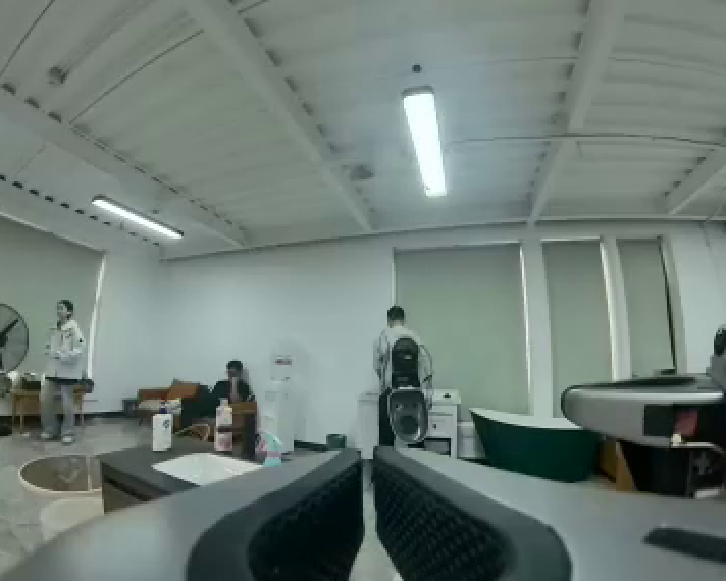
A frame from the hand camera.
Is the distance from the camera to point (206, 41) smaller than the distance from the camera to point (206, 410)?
Yes.

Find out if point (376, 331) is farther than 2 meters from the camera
Yes.

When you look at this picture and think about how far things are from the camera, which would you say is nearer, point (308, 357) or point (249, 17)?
Point (249, 17).

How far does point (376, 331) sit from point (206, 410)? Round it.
2.2 meters.

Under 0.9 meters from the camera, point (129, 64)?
No.

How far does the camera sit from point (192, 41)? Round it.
1.3 meters.

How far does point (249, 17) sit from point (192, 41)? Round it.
0.4 meters.

